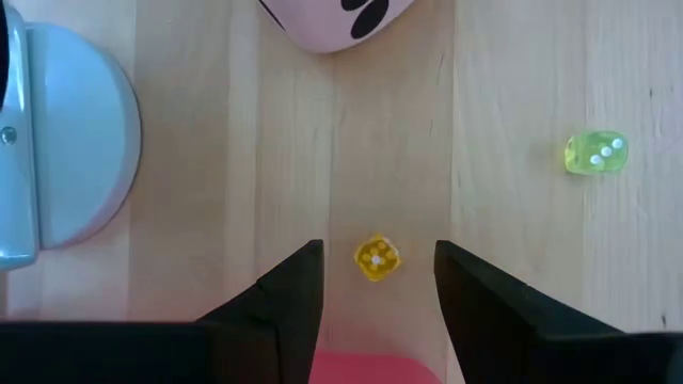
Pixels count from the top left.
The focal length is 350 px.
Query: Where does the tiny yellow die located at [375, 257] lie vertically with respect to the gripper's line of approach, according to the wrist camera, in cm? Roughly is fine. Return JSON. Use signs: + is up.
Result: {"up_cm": -1}
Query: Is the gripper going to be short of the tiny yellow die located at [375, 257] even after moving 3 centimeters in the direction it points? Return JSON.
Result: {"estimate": false}
